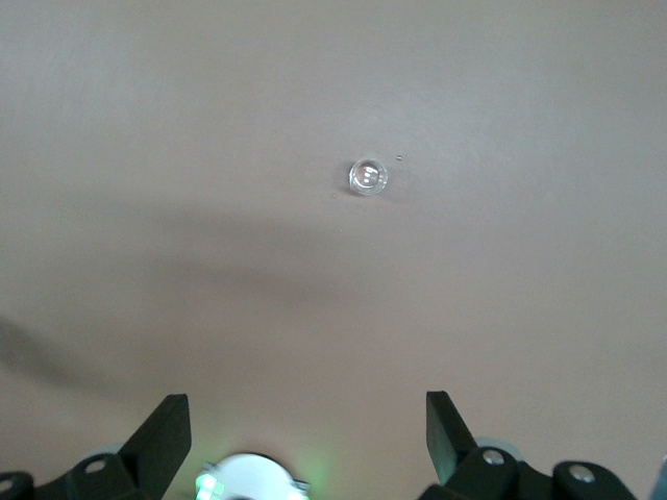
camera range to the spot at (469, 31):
0.561 m
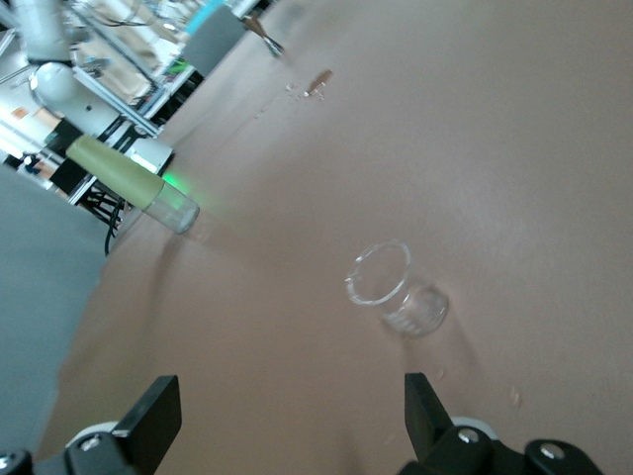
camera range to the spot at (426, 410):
0.119 m
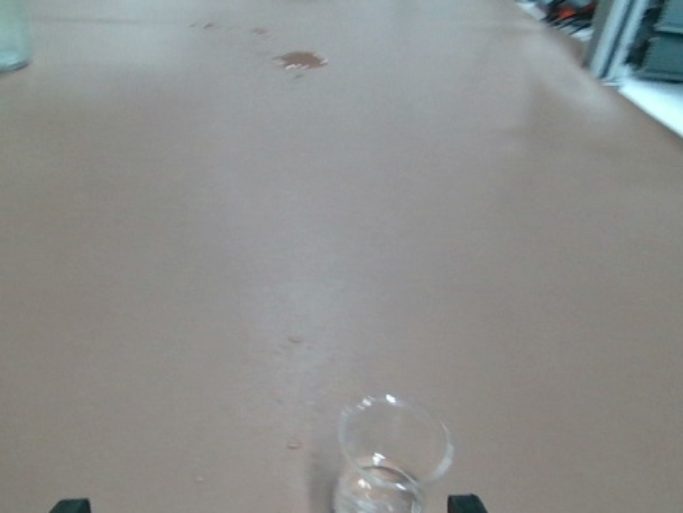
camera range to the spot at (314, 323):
0.408 m
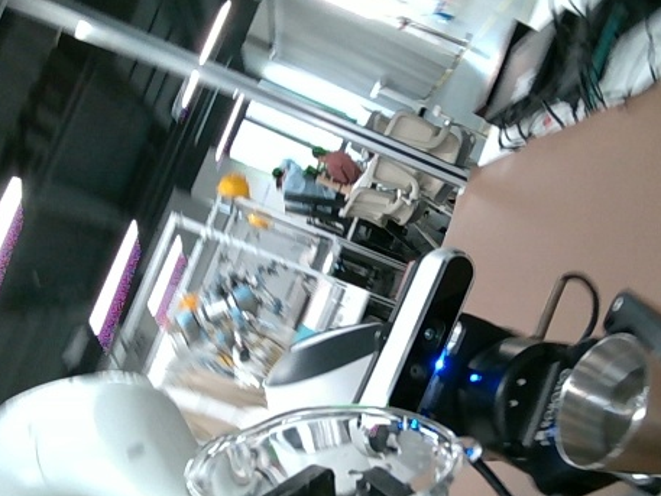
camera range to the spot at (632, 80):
0.745 m
